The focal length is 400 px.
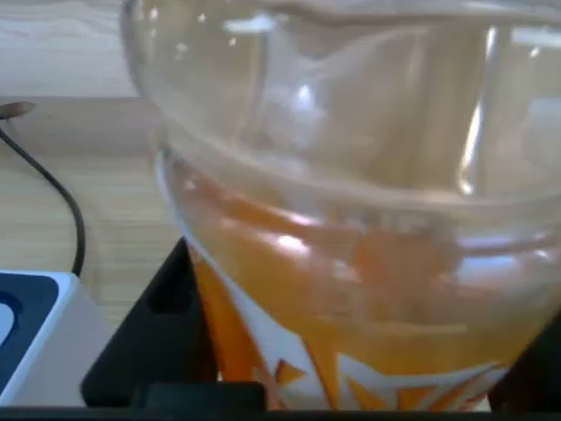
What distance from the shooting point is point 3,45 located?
18.15 inches

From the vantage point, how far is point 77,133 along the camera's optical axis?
0.41 metres

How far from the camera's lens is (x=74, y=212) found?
0.30m

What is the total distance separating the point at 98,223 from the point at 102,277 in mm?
54

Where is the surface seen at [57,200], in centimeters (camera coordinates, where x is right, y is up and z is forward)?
(-17.2, 0.8, 32.3)

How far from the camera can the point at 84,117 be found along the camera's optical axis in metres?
0.43

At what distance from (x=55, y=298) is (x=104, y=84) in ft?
1.27

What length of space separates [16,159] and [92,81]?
0.460ft

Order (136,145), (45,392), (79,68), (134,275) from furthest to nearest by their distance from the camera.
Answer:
(79,68), (136,145), (134,275), (45,392)

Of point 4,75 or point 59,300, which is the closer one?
point 59,300

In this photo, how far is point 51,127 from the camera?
42.4 cm

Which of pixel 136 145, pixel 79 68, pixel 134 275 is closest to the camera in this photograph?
pixel 134 275

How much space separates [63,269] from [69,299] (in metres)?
0.12

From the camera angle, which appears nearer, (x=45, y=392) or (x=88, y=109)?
(x=45, y=392)

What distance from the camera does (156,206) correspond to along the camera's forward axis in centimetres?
30.5

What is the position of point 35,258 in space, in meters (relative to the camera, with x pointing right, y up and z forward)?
(-0.158, -0.031, 0.271)

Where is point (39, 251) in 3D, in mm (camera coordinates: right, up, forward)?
(-159, -27, 277)

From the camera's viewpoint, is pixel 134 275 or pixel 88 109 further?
pixel 88 109

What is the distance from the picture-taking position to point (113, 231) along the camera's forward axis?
28.8cm

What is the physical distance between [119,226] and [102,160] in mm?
98

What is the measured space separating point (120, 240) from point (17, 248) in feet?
0.22

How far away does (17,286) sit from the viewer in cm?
15.7

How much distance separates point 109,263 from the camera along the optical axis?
266mm
